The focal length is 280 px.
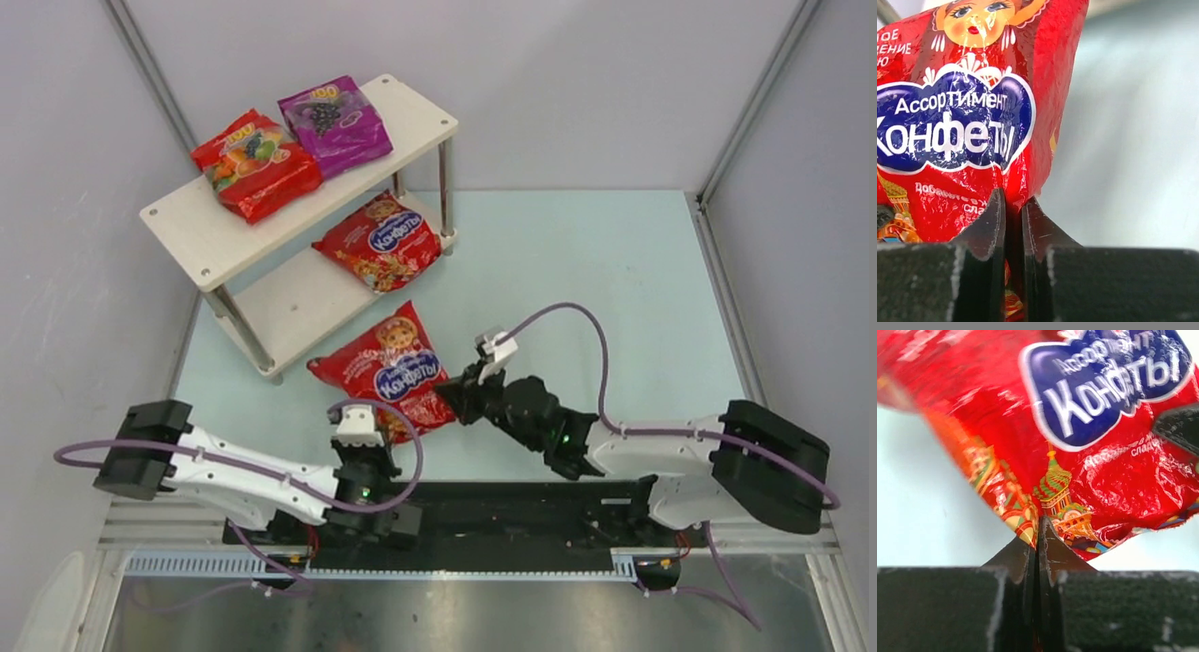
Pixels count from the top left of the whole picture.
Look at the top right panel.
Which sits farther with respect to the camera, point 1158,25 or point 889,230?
point 1158,25

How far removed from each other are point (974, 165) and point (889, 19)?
0.316 meters

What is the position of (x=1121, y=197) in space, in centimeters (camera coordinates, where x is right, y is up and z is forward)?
(7.8, -3.5, 26.2)

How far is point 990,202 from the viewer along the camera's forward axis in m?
0.116

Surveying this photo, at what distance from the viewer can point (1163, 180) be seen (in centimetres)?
25.7

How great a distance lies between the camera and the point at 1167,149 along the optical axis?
0.269m

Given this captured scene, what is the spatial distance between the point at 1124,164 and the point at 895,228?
0.211 metres

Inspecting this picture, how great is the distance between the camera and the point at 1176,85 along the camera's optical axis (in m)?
0.297

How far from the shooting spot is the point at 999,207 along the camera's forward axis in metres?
0.111

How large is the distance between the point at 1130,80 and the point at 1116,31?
0.084 meters

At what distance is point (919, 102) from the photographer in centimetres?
15.0

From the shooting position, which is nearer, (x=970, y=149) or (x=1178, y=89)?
(x=970, y=149)

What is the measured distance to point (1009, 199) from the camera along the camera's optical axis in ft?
0.406

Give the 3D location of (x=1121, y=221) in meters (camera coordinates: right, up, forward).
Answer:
(0.075, -0.055, 0.252)

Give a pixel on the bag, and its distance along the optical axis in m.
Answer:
(951, 100), 0.144 m

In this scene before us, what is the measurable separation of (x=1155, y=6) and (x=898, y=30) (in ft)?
1.061

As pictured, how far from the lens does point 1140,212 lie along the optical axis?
251mm

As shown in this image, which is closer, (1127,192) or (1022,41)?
(1022,41)
